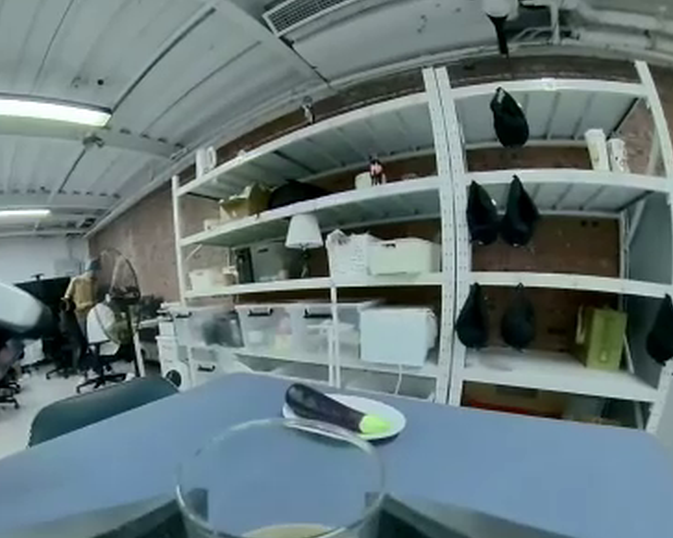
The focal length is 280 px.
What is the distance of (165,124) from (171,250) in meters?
1.398

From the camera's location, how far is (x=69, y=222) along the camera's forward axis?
12.605ft

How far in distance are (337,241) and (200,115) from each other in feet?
7.314

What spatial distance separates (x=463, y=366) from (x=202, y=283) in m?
1.788

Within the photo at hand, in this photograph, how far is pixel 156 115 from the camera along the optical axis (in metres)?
2.394

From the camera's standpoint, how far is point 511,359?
1.246 m

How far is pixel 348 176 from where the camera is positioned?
2.078m

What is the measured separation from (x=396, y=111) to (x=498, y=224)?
0.725 metres

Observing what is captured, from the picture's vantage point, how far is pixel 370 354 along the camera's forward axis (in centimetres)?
125.5

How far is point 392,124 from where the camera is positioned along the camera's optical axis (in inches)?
59.35

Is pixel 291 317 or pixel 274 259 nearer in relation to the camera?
pixel 291 317

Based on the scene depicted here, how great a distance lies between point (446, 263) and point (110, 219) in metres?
4.782

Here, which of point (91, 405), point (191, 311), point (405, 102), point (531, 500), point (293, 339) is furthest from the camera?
point (191, 311)

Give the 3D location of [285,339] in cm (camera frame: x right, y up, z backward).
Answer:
(-29.0, -39.8, -155.2)

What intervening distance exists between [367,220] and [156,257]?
2.755 metres

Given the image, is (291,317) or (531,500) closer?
(531,500)

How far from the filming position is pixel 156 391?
44.5cm

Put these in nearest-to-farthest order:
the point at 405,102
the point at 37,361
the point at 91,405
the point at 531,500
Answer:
1. the point at 531,500
2. the point at 91,405
3. the point at 405,102
4. the point at 37,361

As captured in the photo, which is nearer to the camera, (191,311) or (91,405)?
(91,405)

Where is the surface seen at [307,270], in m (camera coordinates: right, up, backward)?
(-0.162, -0.008, -1.620)

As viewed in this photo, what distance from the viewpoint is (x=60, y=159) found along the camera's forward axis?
7.861 feet

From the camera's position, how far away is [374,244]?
1.310m

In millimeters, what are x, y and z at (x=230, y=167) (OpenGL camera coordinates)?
(-669, 696, -1792)
